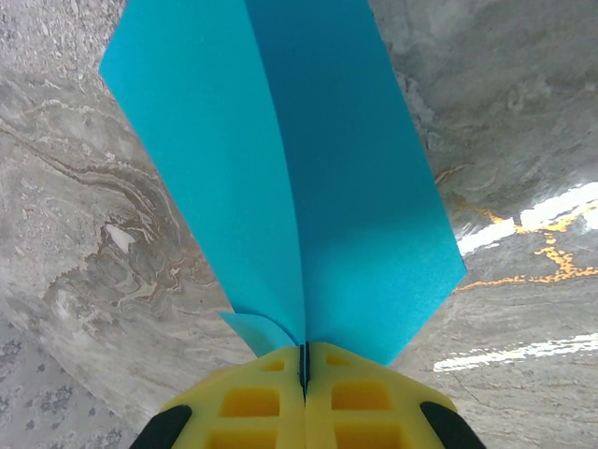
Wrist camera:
### the depth at pixel (14, 168) (cm)? Format: JSON
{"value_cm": 21.0}

### Compute the norm of the vector from the bench at (522, 112) to pixel (291, 99). [cm] Format: JSON
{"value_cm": 4.9}

### how far away is the bench at (522, 112) from the camera in this shot
[cm] Format: JSON
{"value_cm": 7.2}

### Give me the depth of pixel (249, 256). [cm] Format: JSON
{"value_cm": 13.3}

### Report the depth value at pixel (291, 99). [cm] Format: JSON
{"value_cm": 8.6}

### Could you tell me how far apart pixel (341, 85) and pixel (320, 159) really are (cm)? Format: JSON
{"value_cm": 1.8}

